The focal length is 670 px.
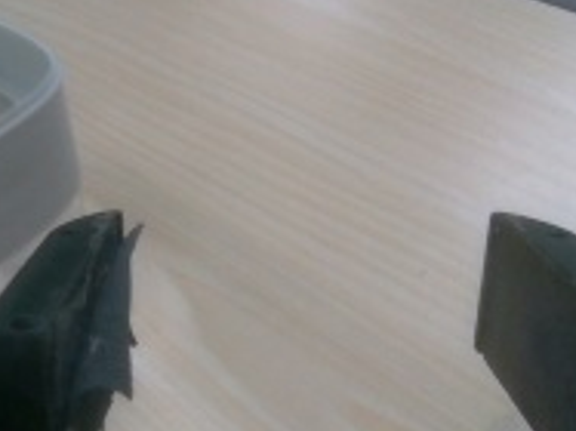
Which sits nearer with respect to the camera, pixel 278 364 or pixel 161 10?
pixel 278 364

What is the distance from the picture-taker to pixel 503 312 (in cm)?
10.1

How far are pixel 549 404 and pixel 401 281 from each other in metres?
0.180

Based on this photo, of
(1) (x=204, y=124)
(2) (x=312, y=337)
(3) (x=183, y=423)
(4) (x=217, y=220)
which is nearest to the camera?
(3) (x=183, y=423)

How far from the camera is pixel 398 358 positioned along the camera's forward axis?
0.239 meters

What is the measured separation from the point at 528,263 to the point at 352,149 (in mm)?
237

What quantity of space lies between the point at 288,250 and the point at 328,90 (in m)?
0.124

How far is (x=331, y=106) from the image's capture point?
35.4 cm

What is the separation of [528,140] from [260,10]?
186 millimetres

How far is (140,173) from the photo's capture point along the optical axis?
30.0cm

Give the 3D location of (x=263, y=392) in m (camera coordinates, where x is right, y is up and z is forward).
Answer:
(-0.008, -0.059, 0.223)

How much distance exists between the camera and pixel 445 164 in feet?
1.068

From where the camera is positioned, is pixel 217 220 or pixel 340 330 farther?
pixel 217 220

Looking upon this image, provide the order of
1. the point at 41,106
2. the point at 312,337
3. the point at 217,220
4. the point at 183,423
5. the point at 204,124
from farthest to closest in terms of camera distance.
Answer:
the point at 204,124, the point at 217,220, the point at 312,337, the point at 183,423, the point at 41,106

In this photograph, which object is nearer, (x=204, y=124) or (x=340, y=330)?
(x=340, y=330)

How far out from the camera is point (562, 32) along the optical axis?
17.38 inches

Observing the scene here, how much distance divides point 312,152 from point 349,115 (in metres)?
0.039

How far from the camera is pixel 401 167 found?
1.054 ft

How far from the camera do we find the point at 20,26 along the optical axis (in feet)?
1.272

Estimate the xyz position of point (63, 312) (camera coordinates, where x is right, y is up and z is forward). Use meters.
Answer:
(-0.024, -0.010, 0.070)

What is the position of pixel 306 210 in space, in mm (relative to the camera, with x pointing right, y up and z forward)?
(8, 2, 292)

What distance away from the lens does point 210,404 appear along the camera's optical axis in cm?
21.8

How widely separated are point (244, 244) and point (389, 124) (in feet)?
0.381
